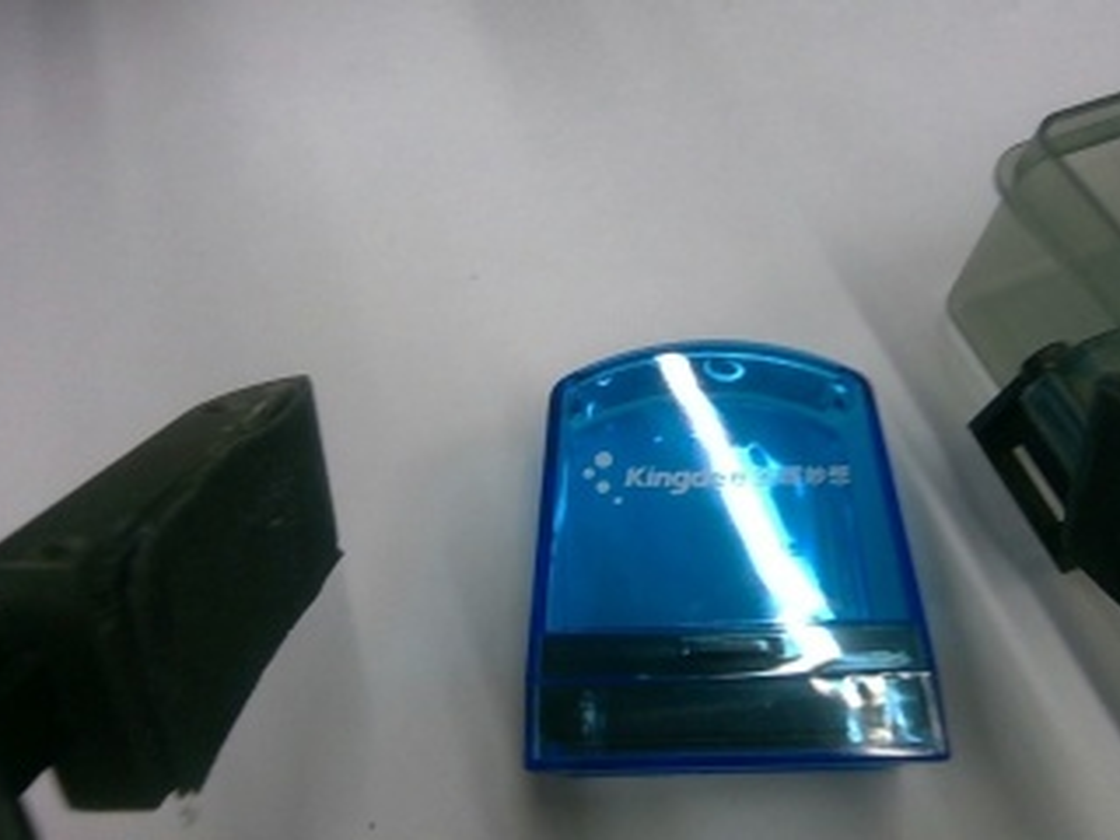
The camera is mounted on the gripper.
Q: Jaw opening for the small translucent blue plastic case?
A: 4.8 centimeters
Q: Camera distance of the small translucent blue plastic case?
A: 9.8 centimeters
